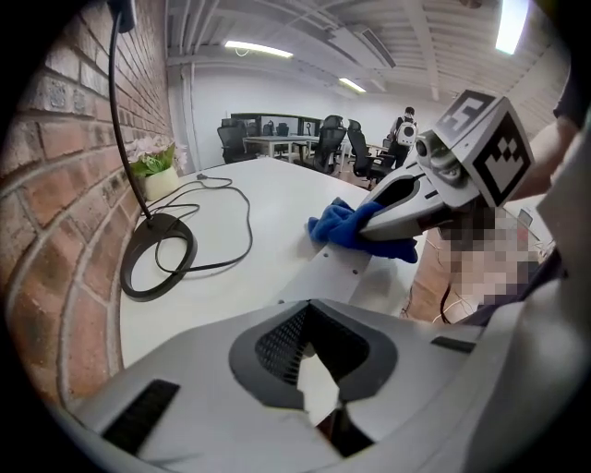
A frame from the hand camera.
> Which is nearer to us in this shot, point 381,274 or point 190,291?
Point 190,291 is nearer.
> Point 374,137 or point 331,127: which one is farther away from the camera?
Point 374,137, it's more distant.
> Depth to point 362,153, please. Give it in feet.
I'd say 6.0 feet.
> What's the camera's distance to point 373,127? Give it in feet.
Close to 12.1 feet.
